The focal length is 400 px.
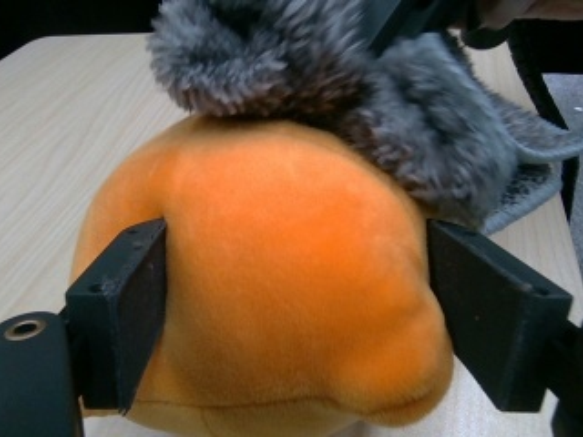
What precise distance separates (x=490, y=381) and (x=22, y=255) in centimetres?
26.8

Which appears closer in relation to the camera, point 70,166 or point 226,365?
point 226,365

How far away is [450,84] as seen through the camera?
0.335 feet

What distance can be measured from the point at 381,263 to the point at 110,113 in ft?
1.14

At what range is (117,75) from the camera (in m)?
0.41

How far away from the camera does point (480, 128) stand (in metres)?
0.10

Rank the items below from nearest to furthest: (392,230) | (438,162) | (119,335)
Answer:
(119,335), (392,230), (438,162)

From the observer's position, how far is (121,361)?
63 millimetres

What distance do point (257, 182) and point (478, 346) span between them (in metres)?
0.05

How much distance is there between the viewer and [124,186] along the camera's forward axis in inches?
3.73

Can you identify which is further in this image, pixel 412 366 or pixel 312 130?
pixel 312 130

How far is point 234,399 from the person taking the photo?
0.271 feet

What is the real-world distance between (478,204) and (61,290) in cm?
22.0

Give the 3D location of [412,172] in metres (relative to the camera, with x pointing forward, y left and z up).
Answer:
(0.103, -0.031, 0.012)

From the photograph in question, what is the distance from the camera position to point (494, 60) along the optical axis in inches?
13.73

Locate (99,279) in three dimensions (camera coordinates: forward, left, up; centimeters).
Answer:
(6.5, 3.3, -1.0)

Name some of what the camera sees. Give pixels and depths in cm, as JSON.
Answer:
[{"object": "orange plush ball", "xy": [276, 281], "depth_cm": 8.1}]

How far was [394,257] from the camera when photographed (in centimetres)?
8.1
